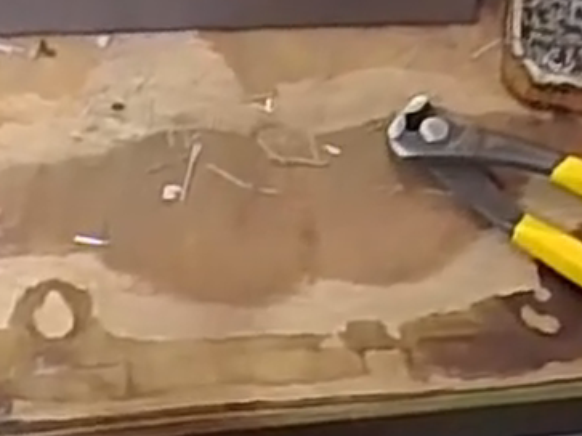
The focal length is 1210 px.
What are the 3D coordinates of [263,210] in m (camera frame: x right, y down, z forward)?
(-0.010, -0.003, 0.434)

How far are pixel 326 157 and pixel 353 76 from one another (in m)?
0.040

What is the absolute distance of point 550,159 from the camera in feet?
1.428

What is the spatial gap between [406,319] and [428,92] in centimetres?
10.0

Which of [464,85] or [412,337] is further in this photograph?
[464,85]

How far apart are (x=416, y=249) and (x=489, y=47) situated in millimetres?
96

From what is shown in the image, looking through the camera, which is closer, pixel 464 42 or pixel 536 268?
pixel 536 268

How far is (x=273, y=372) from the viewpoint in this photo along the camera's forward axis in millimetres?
399

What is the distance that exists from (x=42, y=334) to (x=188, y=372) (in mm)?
51

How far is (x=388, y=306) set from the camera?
41.1 cm

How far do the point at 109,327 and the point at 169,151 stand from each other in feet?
0.247

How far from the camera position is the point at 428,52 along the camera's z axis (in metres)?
0.472

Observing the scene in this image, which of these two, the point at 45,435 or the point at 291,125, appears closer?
the point at 45,435

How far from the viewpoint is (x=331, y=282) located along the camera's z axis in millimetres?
418

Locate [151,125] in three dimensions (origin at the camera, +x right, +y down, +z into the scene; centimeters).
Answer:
(-5.2, -3.4, 45.3)

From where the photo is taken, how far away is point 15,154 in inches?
17.51

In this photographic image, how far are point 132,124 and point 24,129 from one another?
0.040m

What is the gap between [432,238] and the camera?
0.426 meters

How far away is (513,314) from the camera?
1.340 ft

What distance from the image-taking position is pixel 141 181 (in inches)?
17.39

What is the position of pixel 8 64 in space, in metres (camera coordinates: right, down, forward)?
(-0.108, -0.058, 0.467)
